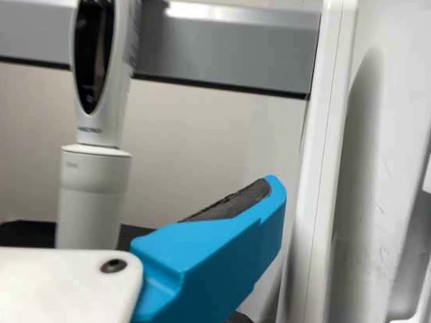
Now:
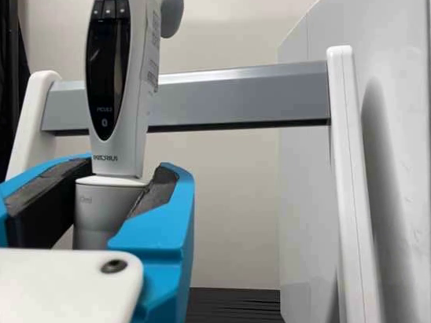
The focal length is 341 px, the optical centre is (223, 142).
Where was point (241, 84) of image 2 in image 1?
[205, 28]
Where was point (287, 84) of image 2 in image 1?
[265, 39]
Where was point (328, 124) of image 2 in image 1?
[306, 99]
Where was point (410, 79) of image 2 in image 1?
[422, 60]
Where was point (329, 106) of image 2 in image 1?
[312, 78]
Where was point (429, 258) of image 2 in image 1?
[391, 285]
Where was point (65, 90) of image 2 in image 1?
out of view
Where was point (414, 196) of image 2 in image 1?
[391, 207]
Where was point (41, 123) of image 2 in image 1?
out of view
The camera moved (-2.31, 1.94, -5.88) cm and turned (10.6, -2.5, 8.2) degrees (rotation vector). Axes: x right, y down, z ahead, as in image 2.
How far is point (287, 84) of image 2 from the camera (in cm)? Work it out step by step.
Same point in image 1: (265, 39)
Lens distortion: small
Corrected for the turn = (265, 39) rotated by (-10.6, 2.5, -8.2) degrees = (268, 99)
Parallax in x = 268 - 287 = -19 px
Pixels from centre = 268 - 223 = 45 px
Depth = (focal length × move right - pixels from centre × move ahead) / parallax = (341 × (-2.31) - 45 × (-5.88)) / (-19) = (-787.71 - (-264.6)) / (-19) = -523.11 / (-19) = 27.5 cm
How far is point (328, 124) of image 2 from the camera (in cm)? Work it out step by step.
Same point in image 1: (306, 99)
Lens distortion: small
Corrected for the turn = (306, 99) rotated by (-10.6, 2.5, -8.2) degrees = (319, 150)
Parallax in y = 150 - 124 = 26 px
Pixels from centre = 150 - 142 = 8 px
Depth = (focal length × move down - pixels from centre × move ahead) / parallax = (341 × 1.94 - 8 × (-5.88)) / 26 = (661.54 - (-47.04)) / 26 = 708.58 / 26 = 27.3 cm
